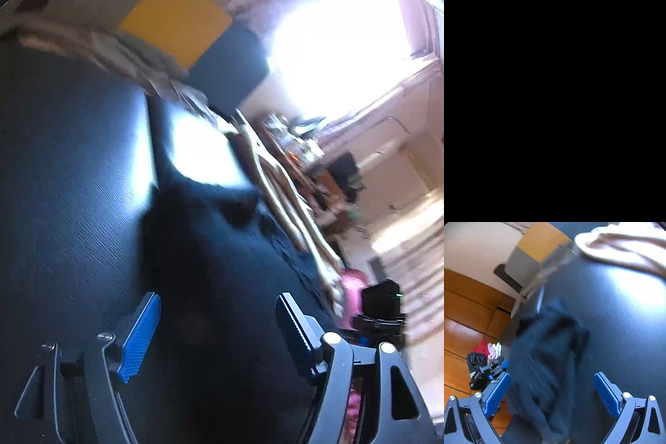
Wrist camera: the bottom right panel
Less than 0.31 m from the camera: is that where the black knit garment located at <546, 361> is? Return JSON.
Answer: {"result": true}
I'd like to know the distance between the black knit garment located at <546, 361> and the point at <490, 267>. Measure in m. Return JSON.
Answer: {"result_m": 1.625}
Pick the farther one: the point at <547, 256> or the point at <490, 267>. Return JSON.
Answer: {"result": "point at <490, 267>"}
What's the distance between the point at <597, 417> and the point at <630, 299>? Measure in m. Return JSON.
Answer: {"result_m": 0.182}
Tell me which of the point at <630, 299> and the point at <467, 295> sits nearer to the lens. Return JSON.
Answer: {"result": "point at <630, 299>"}
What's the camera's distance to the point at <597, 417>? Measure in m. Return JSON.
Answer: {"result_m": 0.097}
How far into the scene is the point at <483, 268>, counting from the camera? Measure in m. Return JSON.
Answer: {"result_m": 1.060}
